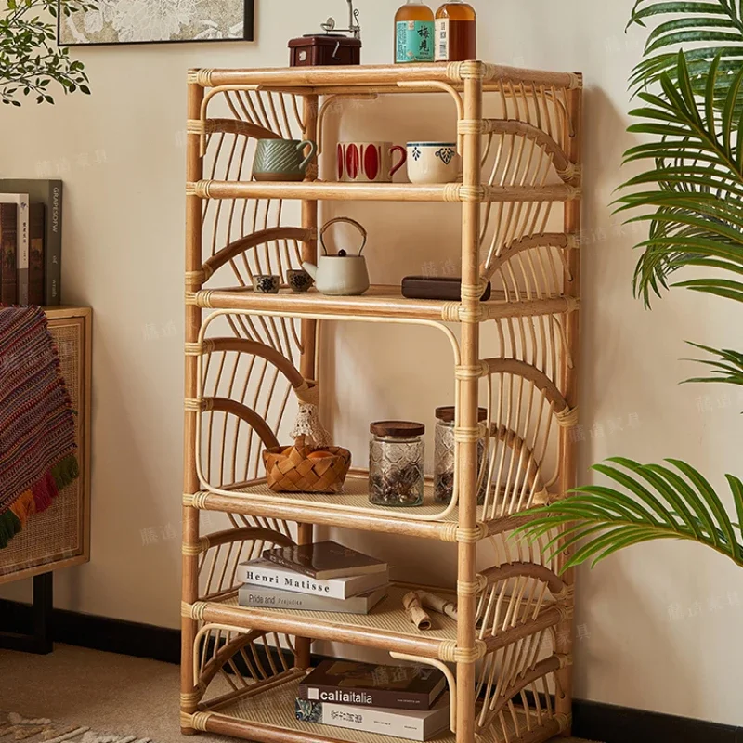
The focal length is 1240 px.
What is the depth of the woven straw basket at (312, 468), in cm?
250.0
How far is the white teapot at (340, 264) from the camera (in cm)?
238.7
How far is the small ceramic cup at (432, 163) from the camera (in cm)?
227.0
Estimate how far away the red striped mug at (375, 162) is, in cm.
246.1
